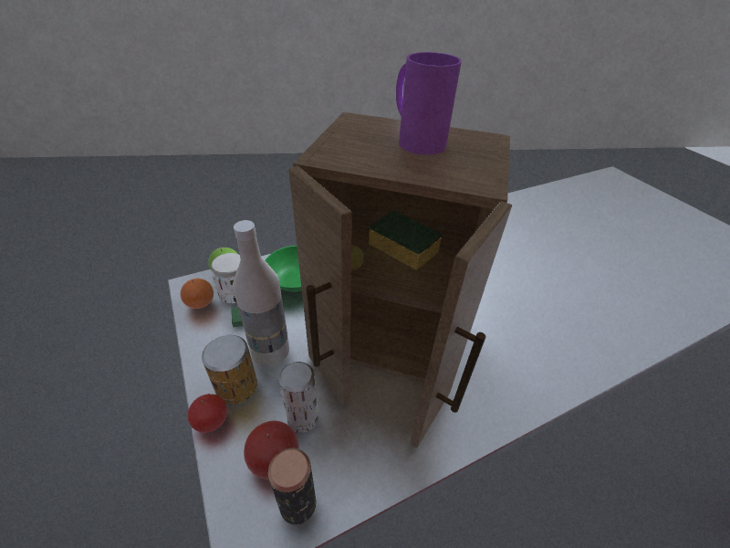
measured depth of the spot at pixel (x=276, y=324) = 689 mm
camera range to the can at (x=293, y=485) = 469 mm
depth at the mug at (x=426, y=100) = 491 mm
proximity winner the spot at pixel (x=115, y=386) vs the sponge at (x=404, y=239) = the sponge at (x=404, y=239)
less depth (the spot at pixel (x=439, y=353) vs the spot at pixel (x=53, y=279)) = the spot at pixel (x=439, y=353)
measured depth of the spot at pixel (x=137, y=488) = 1442 mm
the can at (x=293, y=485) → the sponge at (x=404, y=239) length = 392 mm
